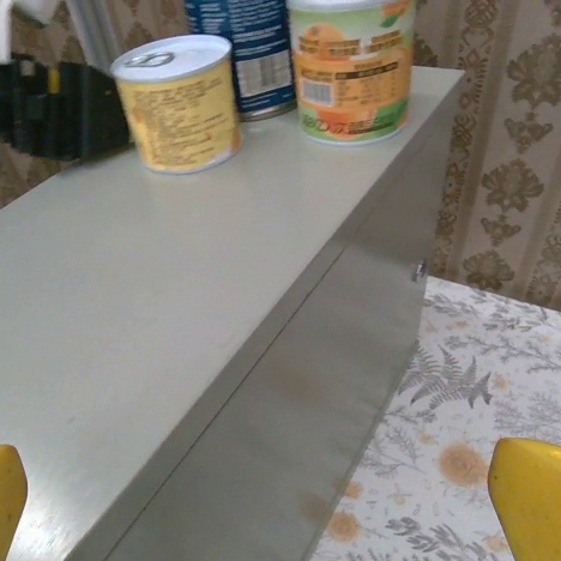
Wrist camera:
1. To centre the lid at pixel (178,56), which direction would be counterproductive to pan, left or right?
Right.
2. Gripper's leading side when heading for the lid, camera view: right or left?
Left.
